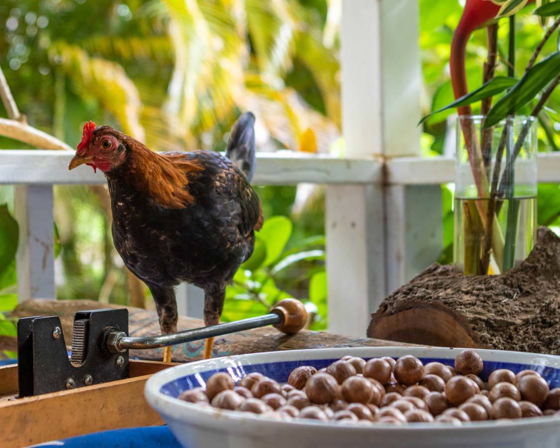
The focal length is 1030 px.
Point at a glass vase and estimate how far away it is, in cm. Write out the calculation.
Position in the image: (494, 193)
Edges: (489, 273), (500, 122)
Apparent span = √((500 − 489)² + (273 − 122)²) = 151 px
Real span ≈ 23.2 cm
Distance = focal length × real span / apparent span = 1030 × 23.2 / 151 = 158.3 cm
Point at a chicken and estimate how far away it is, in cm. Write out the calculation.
Position in the image: (179, 213)
Edges: (107, 126), (211, 354)
Apparent span = √((211 − 107)² + (354 − 126)²) = 251 px
Real span ≈ 33.6 cm
Distance = focal length × real span / apparent span = 1030 × 33.6 / 251 = 137.9 cm
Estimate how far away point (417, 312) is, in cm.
149.4
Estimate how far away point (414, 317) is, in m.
1.500
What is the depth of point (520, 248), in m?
1.566
